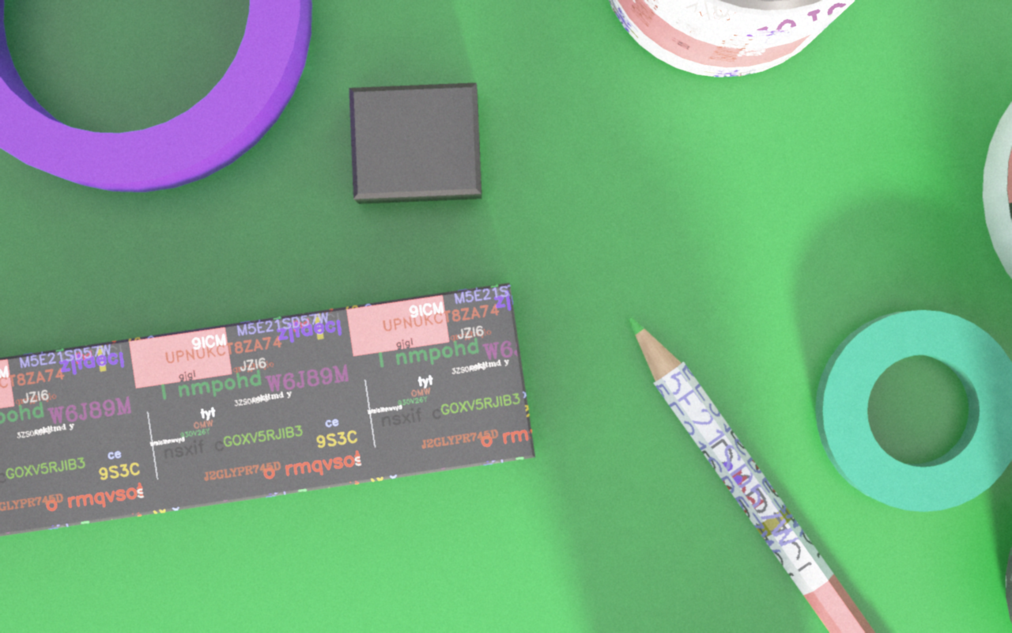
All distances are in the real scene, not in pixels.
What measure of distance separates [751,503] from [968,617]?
0.073 meters

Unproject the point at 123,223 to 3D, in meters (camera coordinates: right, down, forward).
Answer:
(-0.111, -0.027, 0.827)

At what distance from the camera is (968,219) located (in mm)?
828

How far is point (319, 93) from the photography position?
0.828m

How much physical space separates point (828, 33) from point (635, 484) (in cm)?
14.3

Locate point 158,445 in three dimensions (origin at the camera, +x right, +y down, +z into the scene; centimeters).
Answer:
(-9.6, 3.6, 78.8)

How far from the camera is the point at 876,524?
2.714 feet

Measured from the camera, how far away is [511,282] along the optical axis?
2.714ft

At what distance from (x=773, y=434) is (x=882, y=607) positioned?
2.33 inches

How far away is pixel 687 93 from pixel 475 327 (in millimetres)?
99

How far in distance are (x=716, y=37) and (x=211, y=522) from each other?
216mm

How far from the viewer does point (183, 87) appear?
827 mm

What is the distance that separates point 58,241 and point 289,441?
0.098 metres

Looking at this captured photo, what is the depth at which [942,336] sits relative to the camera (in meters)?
0.808

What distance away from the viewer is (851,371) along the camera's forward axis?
80.8 cm

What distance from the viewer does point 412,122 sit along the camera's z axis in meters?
0.794

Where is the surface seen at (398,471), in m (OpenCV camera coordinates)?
(-0.030, 0.043, 0.789)

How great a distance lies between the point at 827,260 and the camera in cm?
82.8
